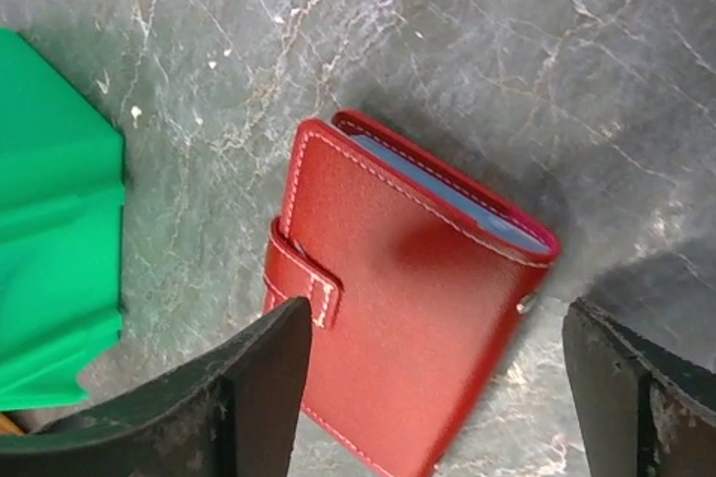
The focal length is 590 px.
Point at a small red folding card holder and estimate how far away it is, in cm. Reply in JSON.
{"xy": [419, 285], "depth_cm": 15.7}
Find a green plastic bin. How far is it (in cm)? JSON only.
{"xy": [45, 158], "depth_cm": 23.3}
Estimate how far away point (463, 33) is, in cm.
14.6
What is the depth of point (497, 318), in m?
0.149
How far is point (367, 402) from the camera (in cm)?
18.6
